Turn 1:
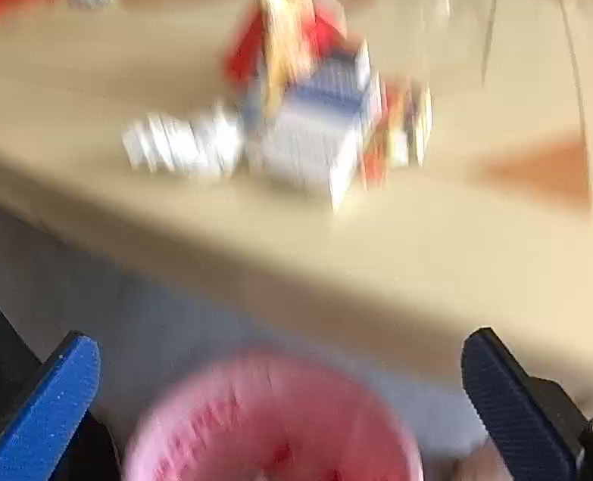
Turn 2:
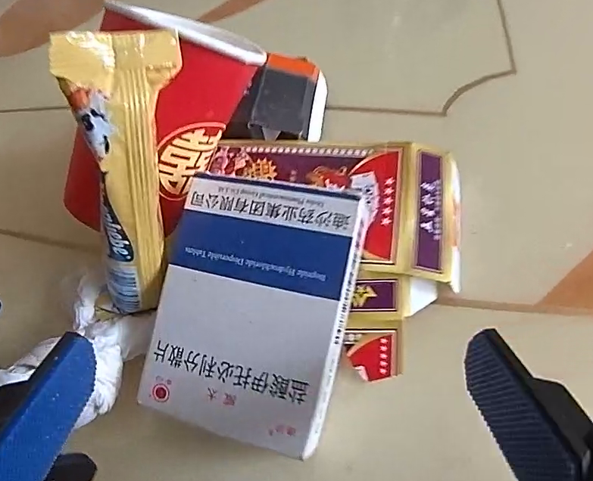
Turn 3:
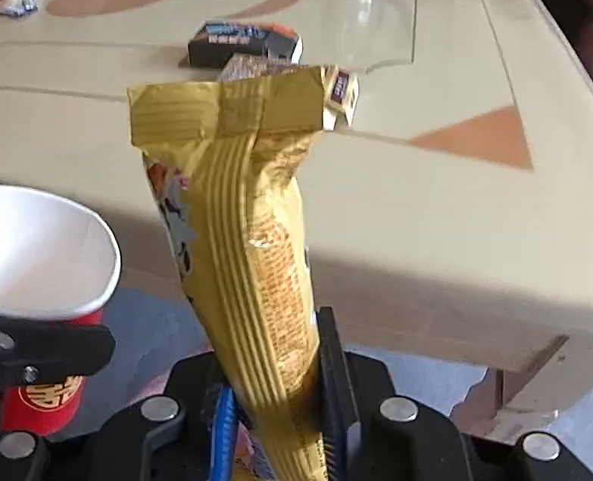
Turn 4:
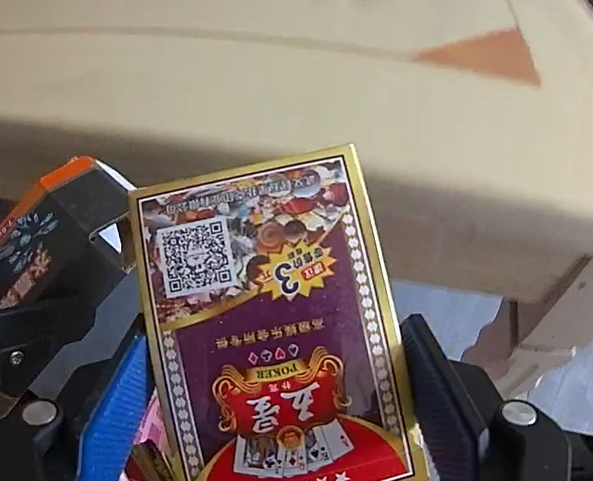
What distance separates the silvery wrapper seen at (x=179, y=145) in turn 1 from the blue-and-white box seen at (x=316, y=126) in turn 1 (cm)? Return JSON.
{"result_cm": 8.8}

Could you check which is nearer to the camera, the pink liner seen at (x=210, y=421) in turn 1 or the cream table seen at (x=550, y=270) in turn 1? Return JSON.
{"result": "cream table"}

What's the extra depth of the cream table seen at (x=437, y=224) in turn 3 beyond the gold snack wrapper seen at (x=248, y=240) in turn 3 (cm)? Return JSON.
{"result_cm": 20.1}

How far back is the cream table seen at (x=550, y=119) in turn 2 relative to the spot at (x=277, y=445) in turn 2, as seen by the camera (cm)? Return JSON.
{"result_cm": 7.4}

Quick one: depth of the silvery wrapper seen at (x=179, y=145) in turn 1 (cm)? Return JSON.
{"result_cm": 28.6}

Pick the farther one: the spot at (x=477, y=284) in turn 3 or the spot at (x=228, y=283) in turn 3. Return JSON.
{"result": "spot at (x=477, y=284) in turn 3"}

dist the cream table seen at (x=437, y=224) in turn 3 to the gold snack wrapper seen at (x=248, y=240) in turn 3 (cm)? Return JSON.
{"result_cm": 22.2}

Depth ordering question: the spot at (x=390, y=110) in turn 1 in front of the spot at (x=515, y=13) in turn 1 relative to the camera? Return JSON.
{"result": true}

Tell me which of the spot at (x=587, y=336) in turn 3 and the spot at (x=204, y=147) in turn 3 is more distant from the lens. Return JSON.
{"result": "spot at (x=587, y=336) in turn 3"}

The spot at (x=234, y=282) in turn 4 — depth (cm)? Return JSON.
{"result_cm": 10.6}

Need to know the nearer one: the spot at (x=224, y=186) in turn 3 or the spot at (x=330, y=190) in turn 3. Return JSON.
{"result": "spot at (x=224, y=186) in turn 3"}

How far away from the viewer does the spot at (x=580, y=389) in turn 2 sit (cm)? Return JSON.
{"result_cm": 14.1}

